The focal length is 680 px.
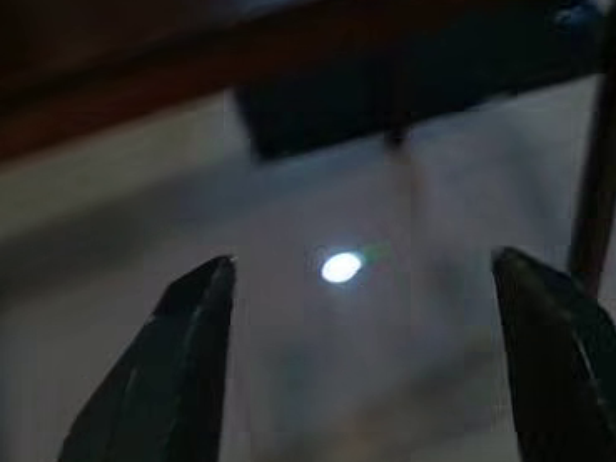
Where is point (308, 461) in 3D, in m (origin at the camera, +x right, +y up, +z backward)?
(0.001, -0.311, -0.936)

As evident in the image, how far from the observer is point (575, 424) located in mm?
81

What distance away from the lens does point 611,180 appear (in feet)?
2.816

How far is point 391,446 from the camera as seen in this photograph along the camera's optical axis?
3.060 feet

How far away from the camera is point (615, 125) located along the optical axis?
31.69 inches

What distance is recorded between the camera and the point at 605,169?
0.847 metres

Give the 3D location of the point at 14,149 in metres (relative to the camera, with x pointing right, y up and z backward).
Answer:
(-0.218, 0.061, -0.499)

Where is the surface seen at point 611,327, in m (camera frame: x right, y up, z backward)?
(0.038, -0.012, -0.086)

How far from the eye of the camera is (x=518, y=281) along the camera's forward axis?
101 mm

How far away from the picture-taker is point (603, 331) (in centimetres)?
8.5

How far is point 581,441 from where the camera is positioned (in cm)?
7.9

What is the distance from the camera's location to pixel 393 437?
0.942m
